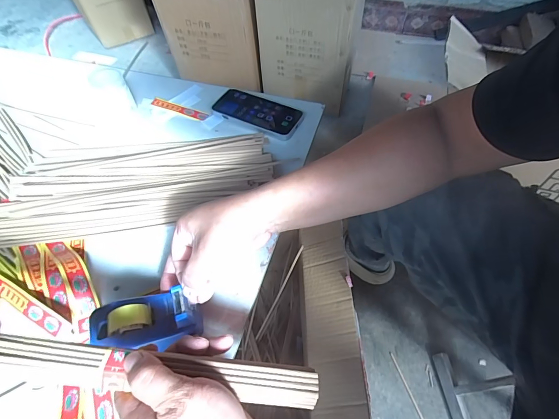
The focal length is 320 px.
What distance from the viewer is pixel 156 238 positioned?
44.7 cm

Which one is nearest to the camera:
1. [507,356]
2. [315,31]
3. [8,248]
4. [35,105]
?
[507,356]

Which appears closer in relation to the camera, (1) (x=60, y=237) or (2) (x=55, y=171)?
(1) (x=60, y=237)

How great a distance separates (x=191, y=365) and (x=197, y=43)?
114.3cm

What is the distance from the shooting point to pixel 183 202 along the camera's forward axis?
0.46 m

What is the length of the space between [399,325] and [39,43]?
6.687 ft

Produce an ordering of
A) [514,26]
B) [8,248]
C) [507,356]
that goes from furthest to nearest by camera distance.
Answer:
[514,26] → [8,248] → [507,356]

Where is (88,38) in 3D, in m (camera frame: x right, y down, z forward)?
(-0.933, -0.841, 1.635)

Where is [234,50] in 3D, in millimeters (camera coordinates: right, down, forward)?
(-155, -552, 1125)

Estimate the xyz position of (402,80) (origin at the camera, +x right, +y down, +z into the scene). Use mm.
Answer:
(524, -549, 1325)

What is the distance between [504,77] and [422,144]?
0.09 meters

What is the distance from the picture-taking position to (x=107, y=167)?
0.51 m

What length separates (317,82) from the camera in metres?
1.10

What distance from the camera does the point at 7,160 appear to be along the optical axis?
54.0cm

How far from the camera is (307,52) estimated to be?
1.06m

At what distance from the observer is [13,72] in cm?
69.1

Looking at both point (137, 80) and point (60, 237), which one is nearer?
point (60, 237)

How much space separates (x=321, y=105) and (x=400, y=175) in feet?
0.98

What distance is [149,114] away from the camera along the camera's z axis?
599 millimetres

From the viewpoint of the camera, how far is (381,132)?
0.36m

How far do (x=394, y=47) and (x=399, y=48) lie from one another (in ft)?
0.07

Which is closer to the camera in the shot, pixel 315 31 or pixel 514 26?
pixel 315 31

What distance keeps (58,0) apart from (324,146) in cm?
181.4
